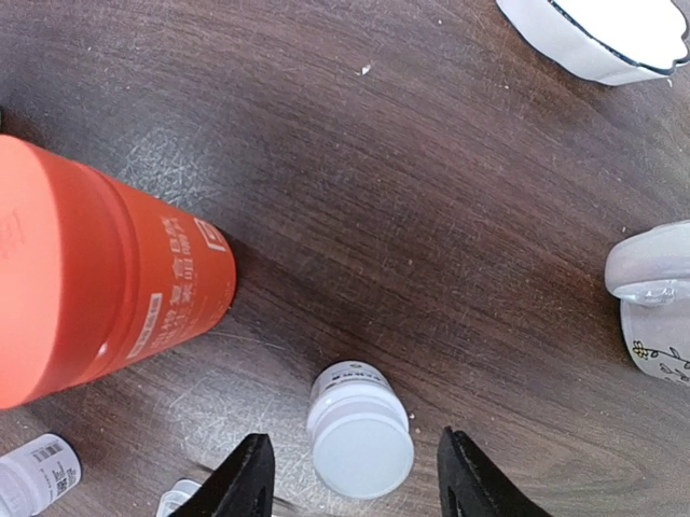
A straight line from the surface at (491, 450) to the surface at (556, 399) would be 4.2cm long.
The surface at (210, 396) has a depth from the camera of 14.5cm.
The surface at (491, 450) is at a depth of 15.0cm.
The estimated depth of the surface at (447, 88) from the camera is 16.0cm.
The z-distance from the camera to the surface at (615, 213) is 16.2cm.
